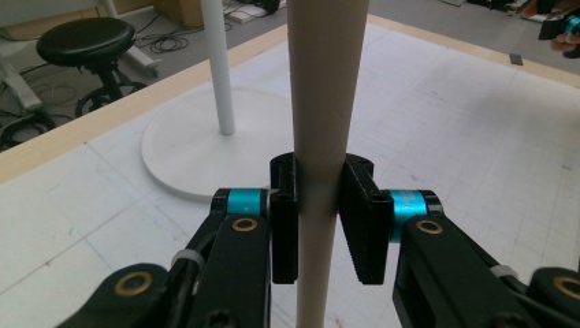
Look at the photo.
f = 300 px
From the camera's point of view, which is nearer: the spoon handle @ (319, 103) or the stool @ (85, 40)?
spoon handle
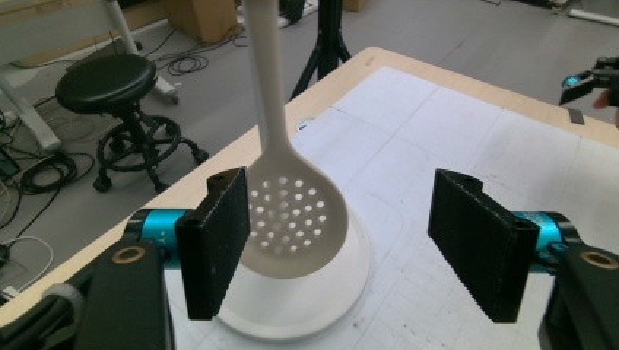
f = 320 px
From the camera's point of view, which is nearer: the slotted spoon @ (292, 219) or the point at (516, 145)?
slotted spoon @ (292, 219)
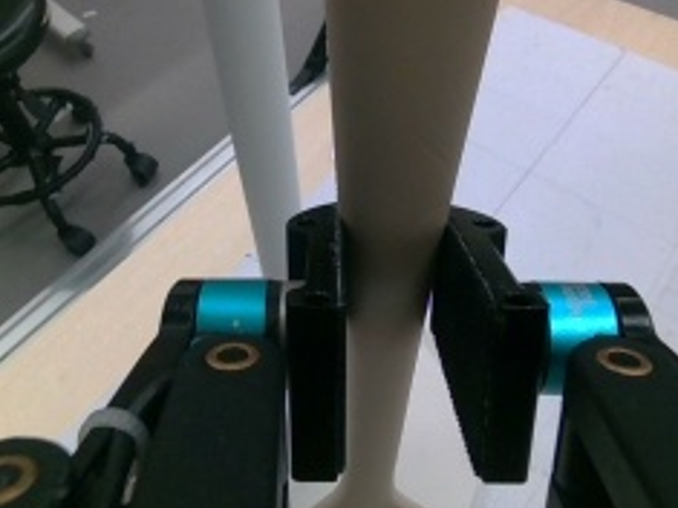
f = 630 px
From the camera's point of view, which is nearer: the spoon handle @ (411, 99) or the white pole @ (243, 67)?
spoon handle
